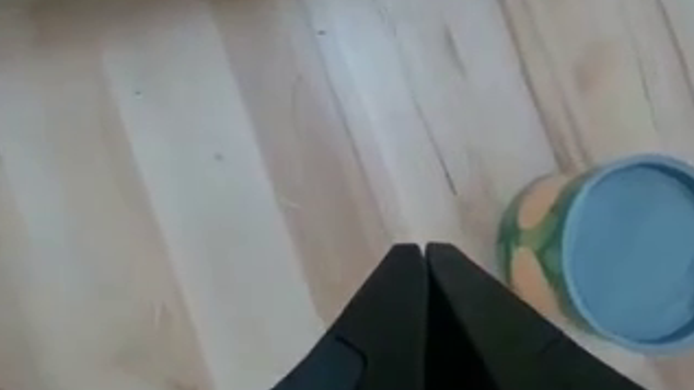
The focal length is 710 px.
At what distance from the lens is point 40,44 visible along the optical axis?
25.7cm

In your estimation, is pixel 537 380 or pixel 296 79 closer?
pixel 537 380

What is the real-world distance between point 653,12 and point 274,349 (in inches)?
8.18

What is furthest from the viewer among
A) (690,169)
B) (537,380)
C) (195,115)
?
(195,115)

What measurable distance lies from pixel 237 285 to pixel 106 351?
0.167ft

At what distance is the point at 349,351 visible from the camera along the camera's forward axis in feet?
0.236

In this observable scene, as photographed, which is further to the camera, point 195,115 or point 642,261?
point 195,115

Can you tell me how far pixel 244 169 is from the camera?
0.267 meters

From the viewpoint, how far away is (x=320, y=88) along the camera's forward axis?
0.273 m

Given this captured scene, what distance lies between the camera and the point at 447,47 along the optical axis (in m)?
0.281

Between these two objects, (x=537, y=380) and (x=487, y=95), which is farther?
(x=487, y=95)

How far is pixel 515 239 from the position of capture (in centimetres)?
26.2

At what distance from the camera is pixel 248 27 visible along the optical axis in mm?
270

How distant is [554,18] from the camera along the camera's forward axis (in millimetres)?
289

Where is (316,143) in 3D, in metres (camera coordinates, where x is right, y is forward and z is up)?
(-0.012, 0.271, 0.020)

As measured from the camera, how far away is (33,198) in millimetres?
254

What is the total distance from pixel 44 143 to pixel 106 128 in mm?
22

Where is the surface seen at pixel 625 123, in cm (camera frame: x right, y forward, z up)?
(11.4, 29.1, 2.9)

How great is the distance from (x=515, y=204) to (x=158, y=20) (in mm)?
152

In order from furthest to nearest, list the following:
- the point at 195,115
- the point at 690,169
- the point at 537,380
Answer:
the point at 195,115
the point at 690,169
the point at 537,380

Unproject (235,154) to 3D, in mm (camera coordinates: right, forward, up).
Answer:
(-42, 266, 15)

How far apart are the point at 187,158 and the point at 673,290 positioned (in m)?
0.175

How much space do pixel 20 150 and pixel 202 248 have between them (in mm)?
74
